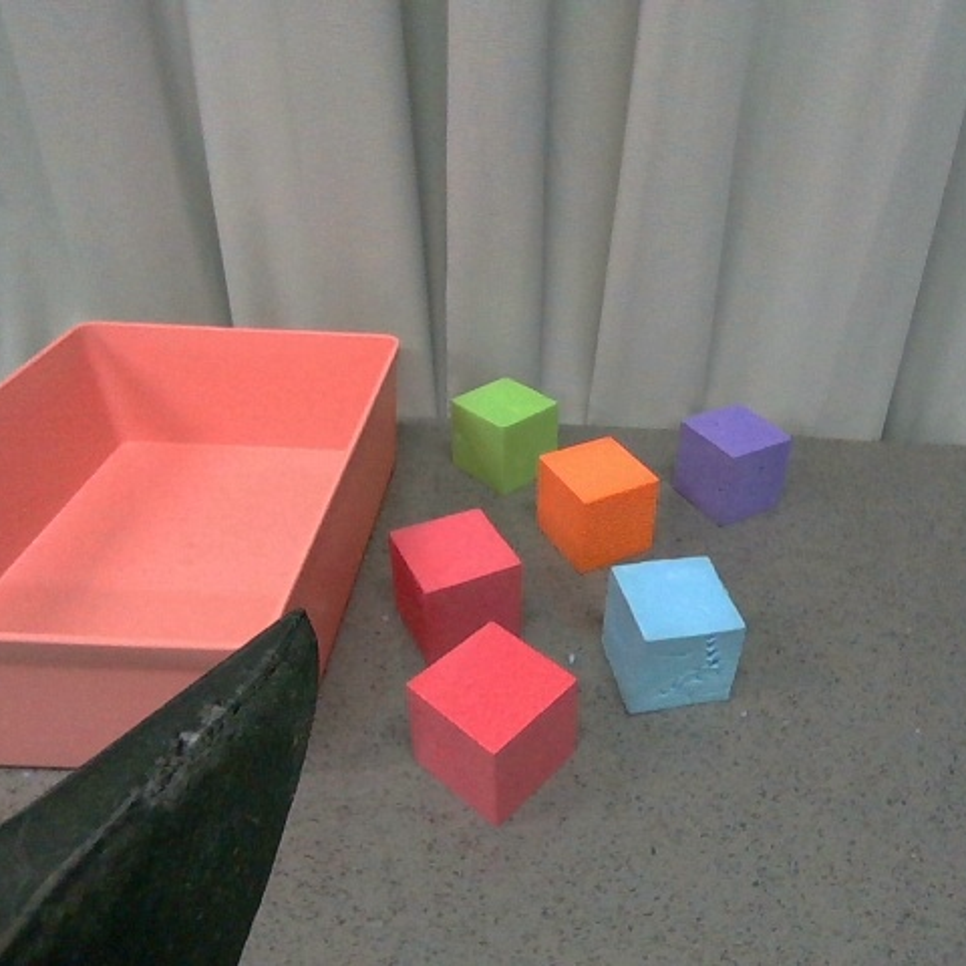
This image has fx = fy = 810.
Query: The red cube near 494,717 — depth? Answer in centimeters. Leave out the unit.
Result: 37.1
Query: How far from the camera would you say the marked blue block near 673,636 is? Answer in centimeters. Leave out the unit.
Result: 42.1
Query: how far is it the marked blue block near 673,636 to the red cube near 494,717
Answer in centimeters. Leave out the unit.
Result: 10.6
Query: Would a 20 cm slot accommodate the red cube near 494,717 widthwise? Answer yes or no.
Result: Yes.
